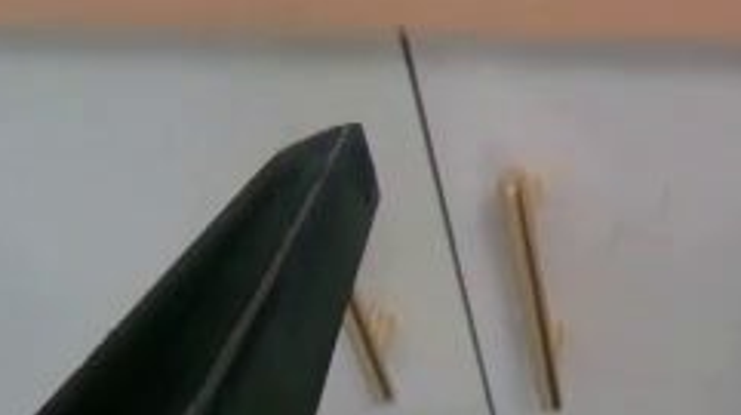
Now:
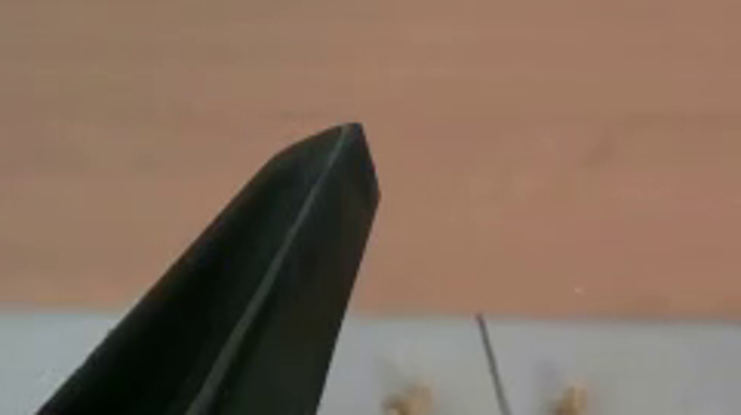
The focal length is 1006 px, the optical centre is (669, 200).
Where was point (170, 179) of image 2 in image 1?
out of view
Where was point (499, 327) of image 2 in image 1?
[430, 58]
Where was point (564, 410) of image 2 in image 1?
[513, 193]
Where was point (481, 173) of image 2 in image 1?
out of view
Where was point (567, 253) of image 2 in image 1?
out of view
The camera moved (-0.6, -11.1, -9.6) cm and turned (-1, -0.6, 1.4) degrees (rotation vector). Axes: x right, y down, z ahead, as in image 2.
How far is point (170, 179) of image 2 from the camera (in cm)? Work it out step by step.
Match in image 1: out of view, so can't triangulate
Depth ≈ 49.0 cm
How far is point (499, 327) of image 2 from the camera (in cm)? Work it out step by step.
Match in image 1: (430, 58)
Lens distortion: small
Without the rotation = (430, 58) rotated by (1, 0.6, -1.4) degrees = (437, 46)
Parallax in y = 46 - 327 = -281 px
Pixels from centre = 46 - 200 = -154 px
Depth = (focal length · move down - pixels from centre · move ahead) / parallax = (1006 · (-11.1) - (-154) · (-9.6)) / (-281) = (-11166.6 - 1478.4) / (-281) = -12645 / (-281) = 45.0 cm
